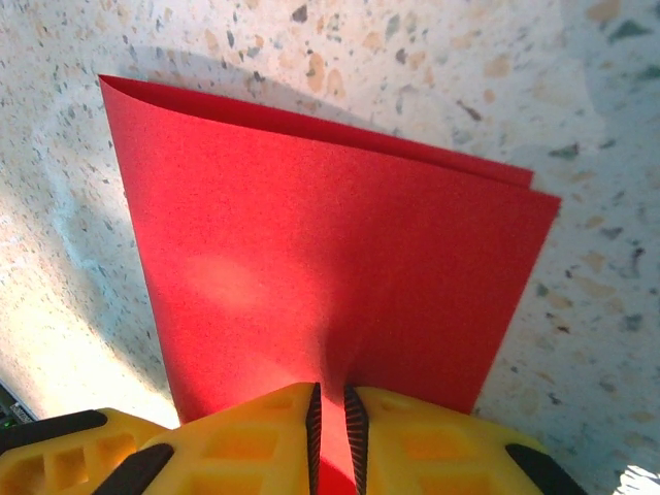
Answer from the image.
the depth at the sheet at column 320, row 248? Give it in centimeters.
7.5 centimeters.
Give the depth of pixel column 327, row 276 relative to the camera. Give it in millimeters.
77 millimeters.
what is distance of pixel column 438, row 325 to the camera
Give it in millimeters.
68 millimeters.
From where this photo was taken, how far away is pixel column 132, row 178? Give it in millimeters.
103 millimeters.
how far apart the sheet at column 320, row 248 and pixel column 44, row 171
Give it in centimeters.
12.4 centimeters.
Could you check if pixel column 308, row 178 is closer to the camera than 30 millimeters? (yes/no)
No.
